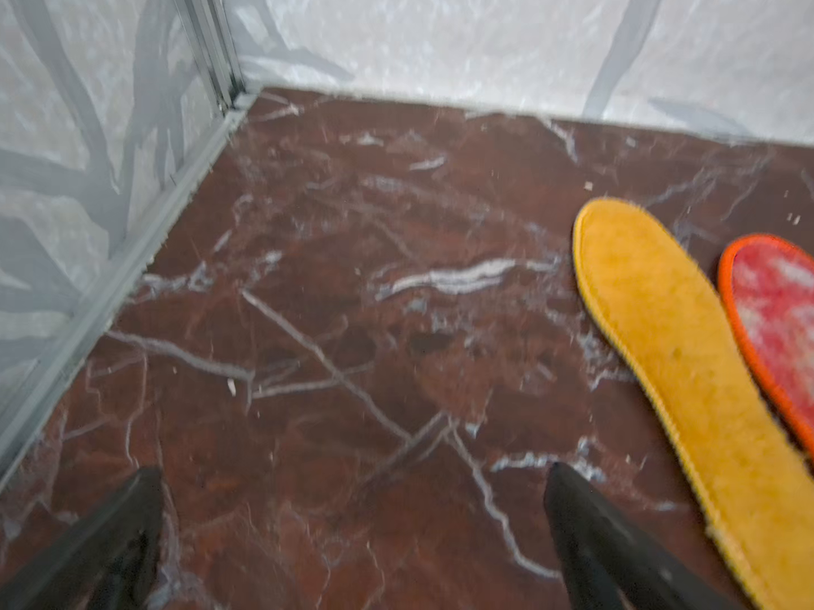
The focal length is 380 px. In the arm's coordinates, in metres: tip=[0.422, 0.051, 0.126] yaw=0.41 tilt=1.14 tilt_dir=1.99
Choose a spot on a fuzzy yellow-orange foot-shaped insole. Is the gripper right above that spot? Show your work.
Fuzzy yellow-orange foot-shaped insole: at (782, 540)
Where the gripper would land: (364, 533)
Gap right in the image ≈ 0.185 m
Gap up in the image ≈ -0.004 m
Image right, in the arm's axes = (cos(yaw), sin(yaw)) = (cos(0.41), sin(0.41)) = (0.917, 0.399)
Image up, in the arm's axes = (-sin(yaw), cos(yaw)) = (-0.399, 0.917)
Move = gap right × image right + gap up × image up = 0.185 × (0.917, 0.399) + (-0.004) × (-0.399, 0.917) = (0.171, 0.070) m
Goal = tip + move = (0.422, 0.051) + (0.171, 0.070) = (0.593, 0.121) m
Length of the move = √(0.171² + 0.070²) = 0.185 m
Lined up (within 0.02 m)? 0.185 ≥ 0.02, so no
